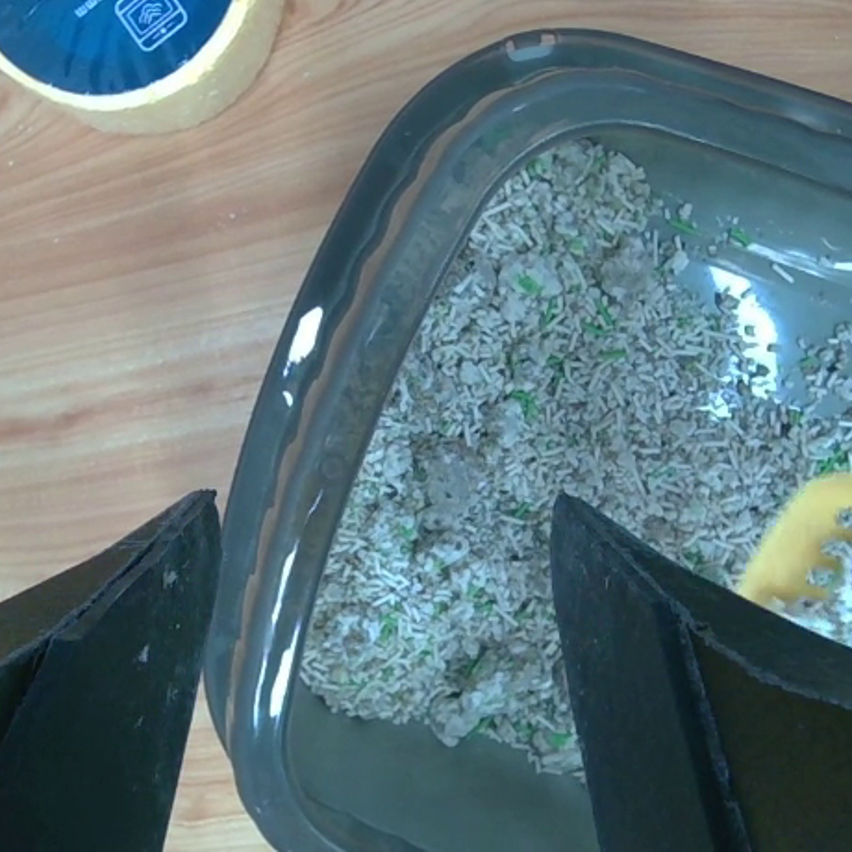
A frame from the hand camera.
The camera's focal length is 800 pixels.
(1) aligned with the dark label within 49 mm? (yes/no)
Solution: No.
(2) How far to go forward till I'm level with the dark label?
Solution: Approx. 171 mm.
